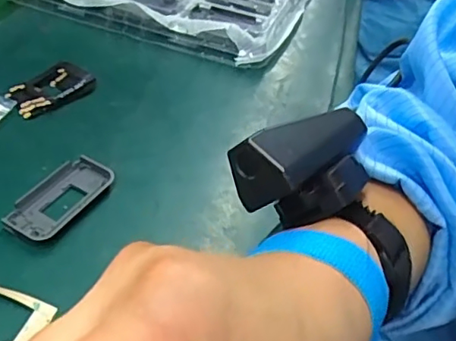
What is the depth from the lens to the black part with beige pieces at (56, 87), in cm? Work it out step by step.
Edge pixels: (18, 112), (92, 75)
Actual size across the line of sight ≈ 7.2 cm
Size in pixels = √((92 − 18)² + (112 − 75)²) = 83 px
Focal length ≈ 540 px
Distance = focal length × actual size ÷ size in pixels = 540 × 7.2 ÷ 83 = 46.8 cm
